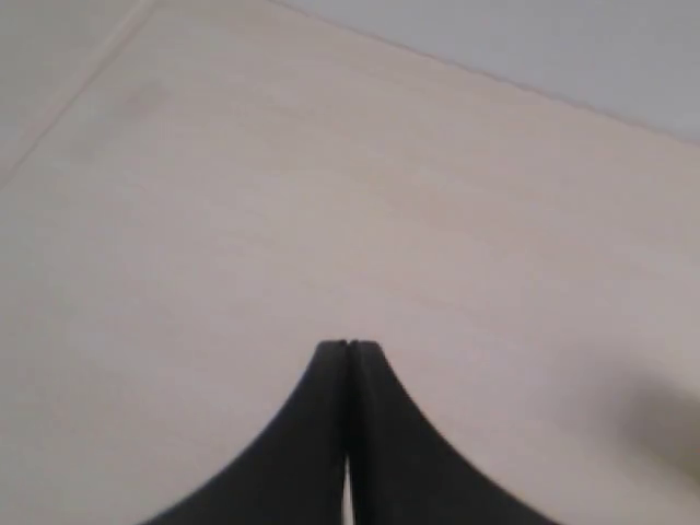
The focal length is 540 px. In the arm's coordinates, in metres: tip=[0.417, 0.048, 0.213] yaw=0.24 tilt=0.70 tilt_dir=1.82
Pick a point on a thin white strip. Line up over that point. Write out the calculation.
Thin white strip: pixel (15, 153)
Going straight down, the gripper lands at: (352, 415)
Error right in the picture ≈ -0.264 m
Error up in the picture ≈ 0.195 m
Picture right, in the arm's axes = (cos(yaw), sin(yaw)) = (cos(0.24), sin(0.24)) = (0.971, 0.238)
Picture up, in the arm's axes = (-sin(yaw), cos(yaw)) = (-0.238, 0.971)
Move = error right × picture right + error up × picture up = -0.264 × (0.971, 0.238) + 0.195 × (-0.238, 0.971) = (-0.303, 0.127) m
Target = tip + move = (0.417, 0.048) + (-0.303, 0.127) = (0.114, 0.175) m
Length of the move = √((-0.303)² + 0.127²) = 0.329 m
Lined up already (within 0.02 m)? 0.329 ≥ 0.02, so no
